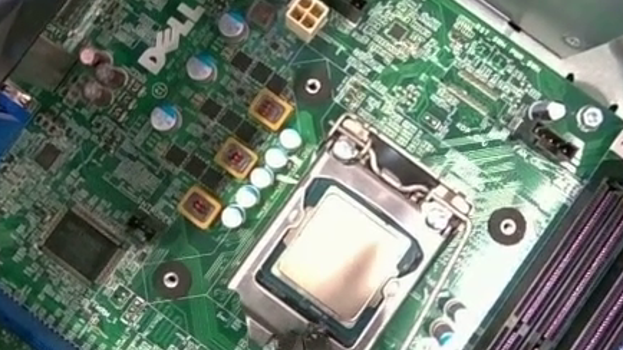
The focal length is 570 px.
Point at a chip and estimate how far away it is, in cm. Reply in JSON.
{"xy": [78, 244], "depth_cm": 17.7}
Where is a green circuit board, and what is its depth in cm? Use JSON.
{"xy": [422, 69], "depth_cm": 18.3}
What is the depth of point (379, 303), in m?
0.172
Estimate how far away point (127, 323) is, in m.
0.177
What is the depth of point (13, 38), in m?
0.130
